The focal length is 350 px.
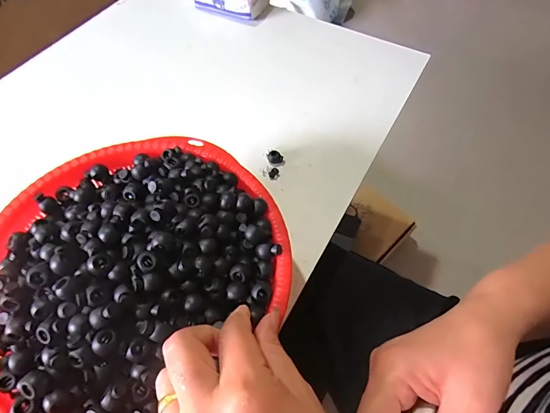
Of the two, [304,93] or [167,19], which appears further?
[304,93]

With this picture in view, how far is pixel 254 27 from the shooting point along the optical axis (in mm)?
574

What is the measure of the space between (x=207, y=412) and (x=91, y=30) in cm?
66.3

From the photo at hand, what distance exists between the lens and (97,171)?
0.313 metres

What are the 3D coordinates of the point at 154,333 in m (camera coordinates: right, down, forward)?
(-0.076, 0.080, 0.224)

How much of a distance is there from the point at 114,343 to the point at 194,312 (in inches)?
2.02

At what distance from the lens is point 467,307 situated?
0.227 m

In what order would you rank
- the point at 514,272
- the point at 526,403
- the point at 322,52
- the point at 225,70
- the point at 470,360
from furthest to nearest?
the point at 225,70
the point at 322,52
the point at 526,403
the point at 514,272
the point at 470,360

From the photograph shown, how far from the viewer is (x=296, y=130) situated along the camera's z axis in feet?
2.473

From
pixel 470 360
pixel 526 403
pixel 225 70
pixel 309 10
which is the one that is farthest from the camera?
pixel 309 10

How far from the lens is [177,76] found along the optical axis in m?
0.677

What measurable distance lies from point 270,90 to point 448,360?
591mm

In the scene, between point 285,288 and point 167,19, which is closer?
point 285,288

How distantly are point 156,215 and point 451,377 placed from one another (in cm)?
21.2

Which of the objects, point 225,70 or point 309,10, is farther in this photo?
point 309,10

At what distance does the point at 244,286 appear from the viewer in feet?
0.843

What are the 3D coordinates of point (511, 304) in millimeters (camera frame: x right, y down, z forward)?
(144, 60, 216)

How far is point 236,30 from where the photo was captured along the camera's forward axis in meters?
0.588

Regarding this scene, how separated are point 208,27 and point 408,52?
32.9 centimetres

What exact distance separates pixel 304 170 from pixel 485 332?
0.845ft

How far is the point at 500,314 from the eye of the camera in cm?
21.1

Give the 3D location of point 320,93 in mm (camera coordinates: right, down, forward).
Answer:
(87, -215, 675)

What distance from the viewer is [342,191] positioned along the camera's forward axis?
0.406m
